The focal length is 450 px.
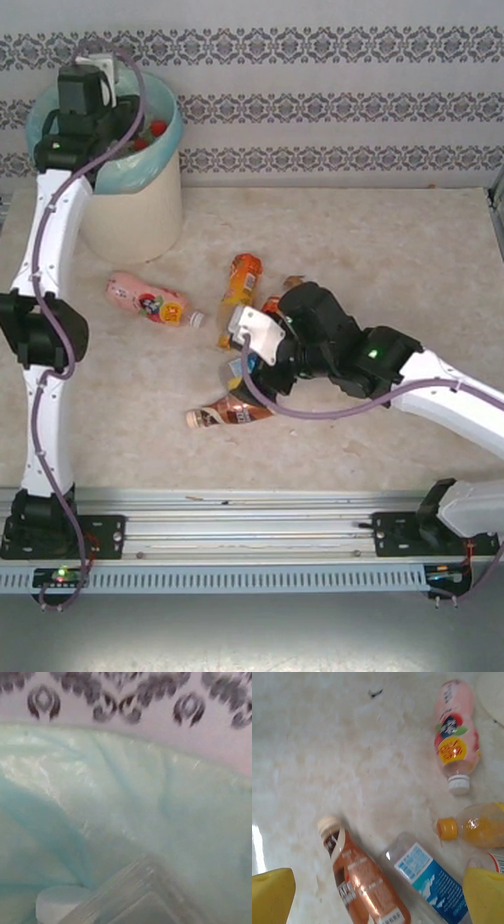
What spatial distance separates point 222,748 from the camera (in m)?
0.208

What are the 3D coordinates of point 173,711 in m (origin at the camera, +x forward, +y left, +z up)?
(0.194, -0.020, 0.036)

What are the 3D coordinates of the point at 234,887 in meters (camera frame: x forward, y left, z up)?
(0.189, -0.046, -0.038)

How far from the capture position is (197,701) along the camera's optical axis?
7.53 inches

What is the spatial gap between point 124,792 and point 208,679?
0.056m

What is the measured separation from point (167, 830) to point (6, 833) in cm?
7.3

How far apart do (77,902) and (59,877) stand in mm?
16

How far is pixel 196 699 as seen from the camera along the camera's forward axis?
19.0cm

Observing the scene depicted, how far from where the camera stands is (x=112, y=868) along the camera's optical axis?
214 millimetres

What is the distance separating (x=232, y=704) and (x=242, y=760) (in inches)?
1.18

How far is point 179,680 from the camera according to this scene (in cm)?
18.5

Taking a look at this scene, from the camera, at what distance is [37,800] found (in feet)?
0.656

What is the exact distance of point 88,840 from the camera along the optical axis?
20.9 centimetres

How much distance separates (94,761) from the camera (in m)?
0.192

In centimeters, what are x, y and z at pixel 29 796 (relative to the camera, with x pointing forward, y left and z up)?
(19.9, 4.2, 0.0)

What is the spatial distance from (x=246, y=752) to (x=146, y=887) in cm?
7.8

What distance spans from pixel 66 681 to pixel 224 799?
0.077m

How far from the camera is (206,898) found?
0.199 m
